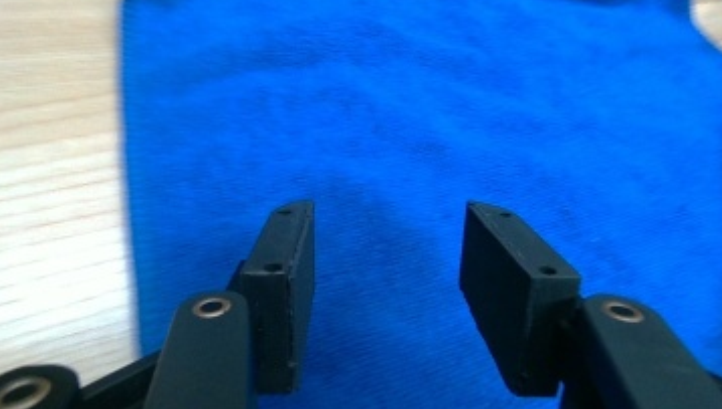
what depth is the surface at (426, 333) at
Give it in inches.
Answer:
5.2 in
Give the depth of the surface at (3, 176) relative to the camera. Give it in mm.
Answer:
131 mm
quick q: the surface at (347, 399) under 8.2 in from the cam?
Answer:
Yes
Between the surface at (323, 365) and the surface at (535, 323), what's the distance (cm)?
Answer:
6.6 cm
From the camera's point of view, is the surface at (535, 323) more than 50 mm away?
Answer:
Yes
